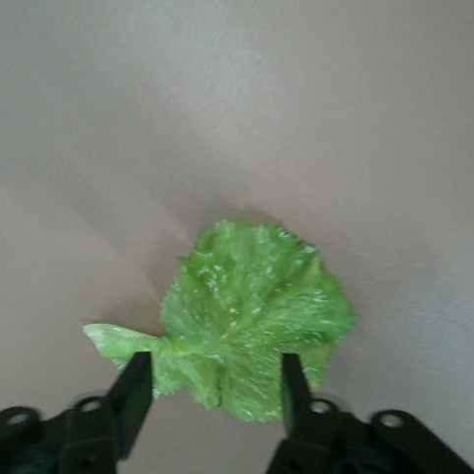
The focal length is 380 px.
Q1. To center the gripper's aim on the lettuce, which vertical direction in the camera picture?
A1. Up, as the camera sees it.

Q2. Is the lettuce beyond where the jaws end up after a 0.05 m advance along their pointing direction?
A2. yes

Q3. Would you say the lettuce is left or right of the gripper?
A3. The lettuce? right.

